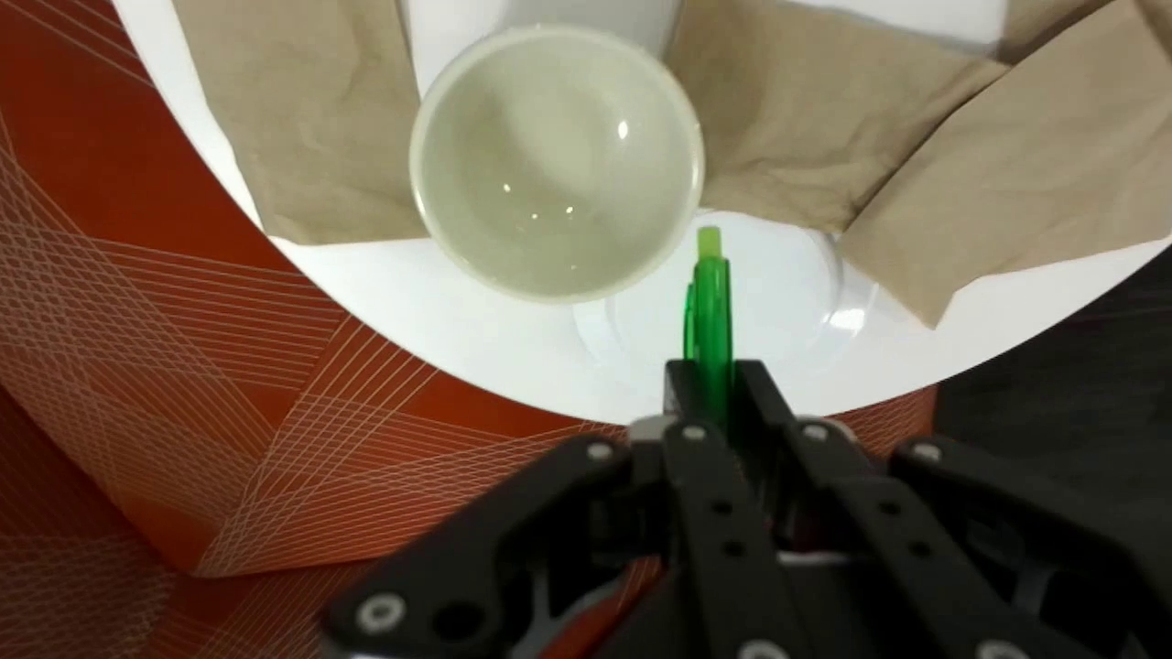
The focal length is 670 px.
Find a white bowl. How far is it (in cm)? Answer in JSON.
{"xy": [559, 145], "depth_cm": 34.5}
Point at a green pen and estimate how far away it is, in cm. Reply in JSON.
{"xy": [710, 298], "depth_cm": 16.9}
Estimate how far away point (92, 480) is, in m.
0.894
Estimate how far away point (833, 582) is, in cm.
9.1
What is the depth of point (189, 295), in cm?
71.5
